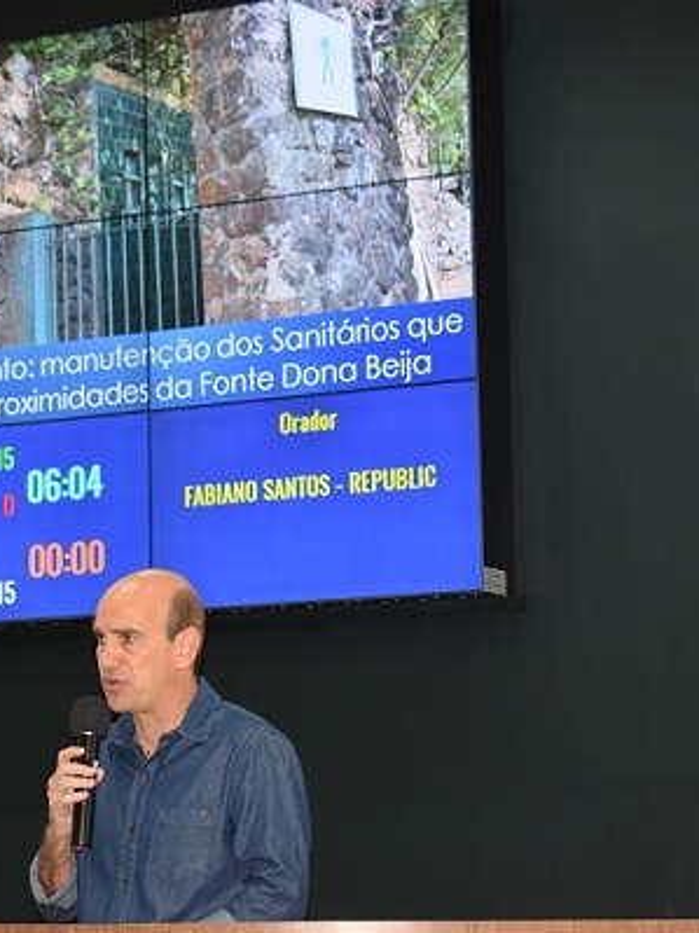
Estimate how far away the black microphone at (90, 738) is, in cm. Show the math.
Edge pixels: (86, 695), (86, 850)
Actual span parallel to the image plane ~ 25.0 cm
Span in pixels = 850 - 695 = 155 px
Focal length ~ 2910 px
Depth = focal length * actual span / span in pixels = 2910 * 25.0 / 155 = 469.4 cm
